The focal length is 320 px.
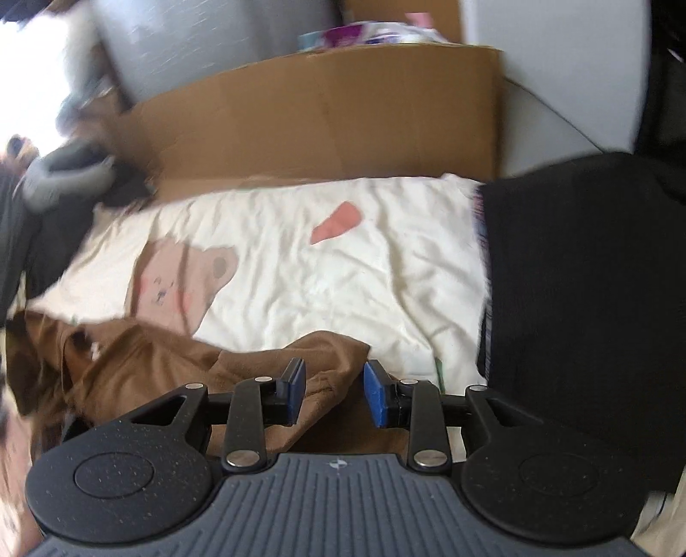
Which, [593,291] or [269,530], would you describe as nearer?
[269,530]

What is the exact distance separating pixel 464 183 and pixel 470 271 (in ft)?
0.431

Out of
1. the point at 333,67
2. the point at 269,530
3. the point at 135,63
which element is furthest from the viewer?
the point at 135,63

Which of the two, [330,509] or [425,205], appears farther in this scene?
[425,205]

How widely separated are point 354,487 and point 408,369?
21.9 centimetres

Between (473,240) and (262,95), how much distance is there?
0.381 metres

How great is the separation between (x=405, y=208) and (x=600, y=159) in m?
0.250

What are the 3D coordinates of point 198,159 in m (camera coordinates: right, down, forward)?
(-0.301, -0.276, 0.599)

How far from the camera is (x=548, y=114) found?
0.964 ft

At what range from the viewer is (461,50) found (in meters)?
0.258

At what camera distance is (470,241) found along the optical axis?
322 mm

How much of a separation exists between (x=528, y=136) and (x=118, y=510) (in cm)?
47.2

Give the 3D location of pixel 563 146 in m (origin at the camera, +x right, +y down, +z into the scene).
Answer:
(0.297, -0.187, 0.314)

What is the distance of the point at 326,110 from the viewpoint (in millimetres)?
403

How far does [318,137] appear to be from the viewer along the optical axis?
1.469ft

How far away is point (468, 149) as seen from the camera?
1.187 ft

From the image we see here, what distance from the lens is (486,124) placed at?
1.059 ft

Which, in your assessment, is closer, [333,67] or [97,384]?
[97,384]

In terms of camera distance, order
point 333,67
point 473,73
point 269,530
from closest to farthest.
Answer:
point 269,530 → point 473,73 → point 333,67

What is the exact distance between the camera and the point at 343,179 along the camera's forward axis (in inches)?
19.47

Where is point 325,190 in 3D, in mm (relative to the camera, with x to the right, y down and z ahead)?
(-20, -142, 451)

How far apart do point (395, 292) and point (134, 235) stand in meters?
0.480

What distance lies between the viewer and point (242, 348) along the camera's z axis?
307mm
